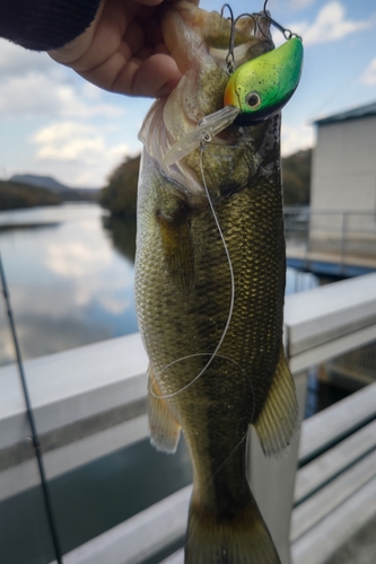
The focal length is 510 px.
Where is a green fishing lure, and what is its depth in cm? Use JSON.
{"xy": [265, 81], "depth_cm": 28.6}
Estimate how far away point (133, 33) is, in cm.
38.2
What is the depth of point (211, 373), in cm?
39.2
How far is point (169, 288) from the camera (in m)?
0.373
